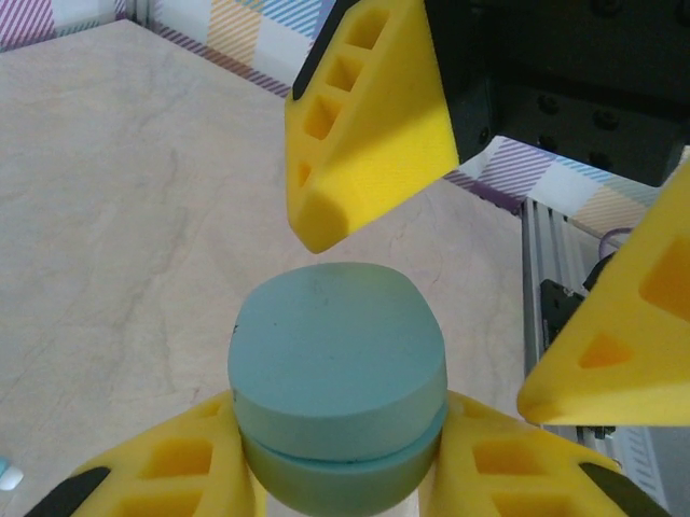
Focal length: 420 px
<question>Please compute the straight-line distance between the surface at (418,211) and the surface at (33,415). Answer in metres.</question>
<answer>About 0.469 metres</answer>
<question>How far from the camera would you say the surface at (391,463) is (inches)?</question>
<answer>About 2.5 inches</answer>
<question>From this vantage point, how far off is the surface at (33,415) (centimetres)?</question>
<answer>About 27.1 centimetres</answer>
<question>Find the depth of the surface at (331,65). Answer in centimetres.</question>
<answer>About 10.2 centimetres</answer>
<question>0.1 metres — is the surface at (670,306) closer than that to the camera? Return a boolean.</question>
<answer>True</answer>
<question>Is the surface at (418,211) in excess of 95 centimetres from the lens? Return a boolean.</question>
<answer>False</answer>
